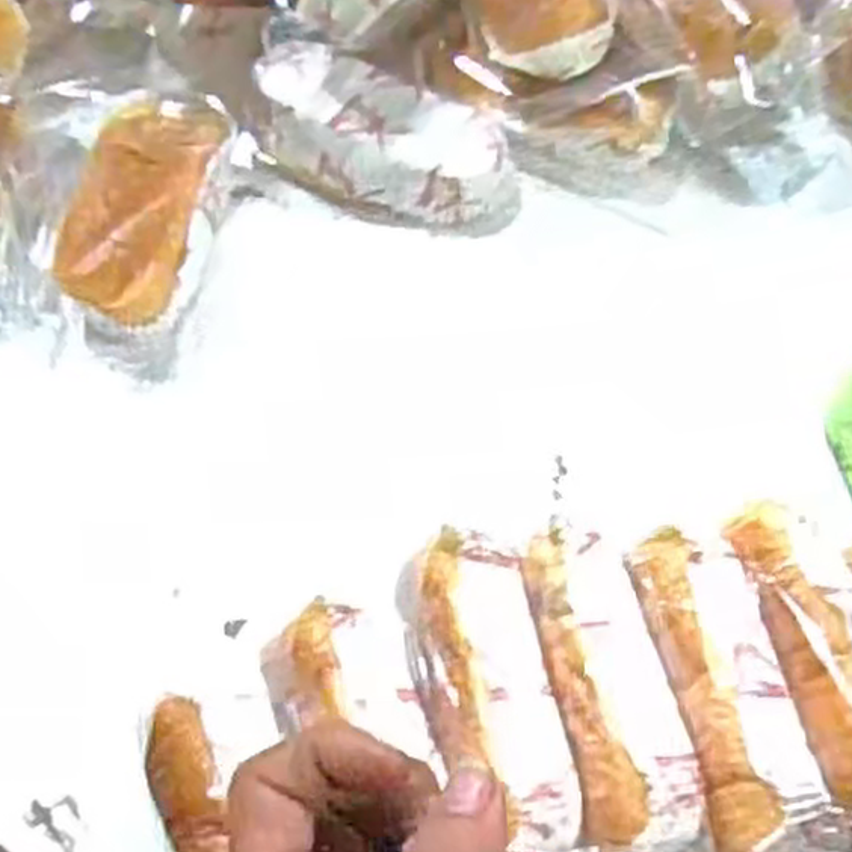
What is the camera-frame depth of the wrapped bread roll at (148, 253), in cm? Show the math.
Edge pixels: (167, 100), (100, 351)
Actual size across the view ≈ 13.1 cm
Size in pixels = √((167 − 100)² + (351 − 100)²) = 260 px
Focal length ≈ 1130 px
Distance from the camera = focal length × actual size ÷ size in pixels = 1130 × 13.1 ÷ 260 = 56.9 cm
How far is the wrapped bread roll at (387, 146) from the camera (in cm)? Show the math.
Edge pixels: (256, 83), (519, 198)
Actual size across the view ≈ 15.1 cm
Size in pixels = √((519 − 256)² + (198 − 83)²) = 287 px
Distance from the camera = focal length × actual size ÷ size in pixels = 1130 × 15.1 ÷ 287 = 59.5 cm
